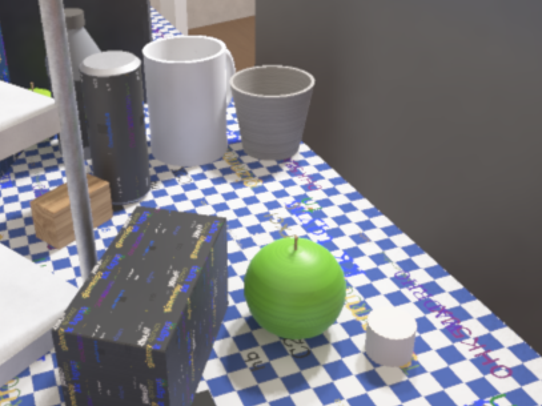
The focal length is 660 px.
Q1. Give me the range from the camera to the box near (144,326). Give it in inches. Number only.
A1. 13.9

Q2. distance camera the block near (59,212)
Give it in inches. Number only.
A2. 20.6

Q3. Looking at this photo, what's the depth of the cap near (390,336)? Give it in inches. Number only.
A3. 17.1

Q4. Roughly how far is the surface at (100,396) from the cap near (390,336) in the actual scene? Give it in inches. Number only.
A4. 7.2

